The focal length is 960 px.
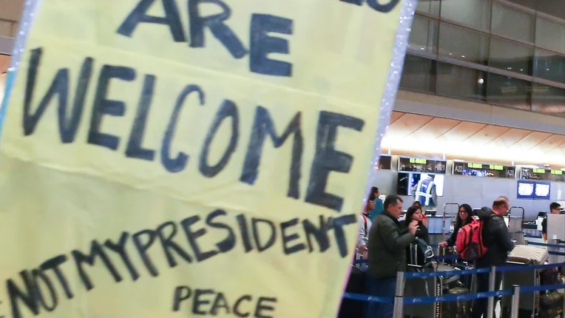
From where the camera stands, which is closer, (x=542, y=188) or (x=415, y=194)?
(x=415, y=194)

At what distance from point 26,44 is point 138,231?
1.14 feet

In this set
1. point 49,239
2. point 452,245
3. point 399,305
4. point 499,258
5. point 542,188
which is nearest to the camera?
point 49,239

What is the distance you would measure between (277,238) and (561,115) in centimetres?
1869

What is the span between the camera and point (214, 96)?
5.42 ft

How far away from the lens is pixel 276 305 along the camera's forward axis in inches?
64.4

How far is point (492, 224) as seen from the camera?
1238 cm

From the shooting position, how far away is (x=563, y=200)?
25453mm

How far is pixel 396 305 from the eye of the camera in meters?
8.58

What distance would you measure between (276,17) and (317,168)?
10.9 inches

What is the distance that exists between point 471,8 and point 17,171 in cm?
1644

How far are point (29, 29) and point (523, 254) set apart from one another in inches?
496

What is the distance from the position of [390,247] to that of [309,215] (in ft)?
28.3

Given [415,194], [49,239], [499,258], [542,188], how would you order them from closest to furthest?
[49,239]
[499,258]
[415,194]
[542,188]

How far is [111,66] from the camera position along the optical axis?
1640mm

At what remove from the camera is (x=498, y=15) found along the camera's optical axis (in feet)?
58.6

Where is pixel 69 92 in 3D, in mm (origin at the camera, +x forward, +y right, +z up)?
(1608, -342, 109)

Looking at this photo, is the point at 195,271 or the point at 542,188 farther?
the point at 542,188

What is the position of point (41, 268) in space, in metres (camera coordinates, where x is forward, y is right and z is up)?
(1.58, -0.38, -0.17)

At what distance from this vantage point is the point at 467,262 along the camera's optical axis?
44.9 feet

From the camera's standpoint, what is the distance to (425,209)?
63.8ft

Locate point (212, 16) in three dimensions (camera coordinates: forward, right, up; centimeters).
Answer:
(168, -12, 25)

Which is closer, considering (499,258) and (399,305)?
(399,305)
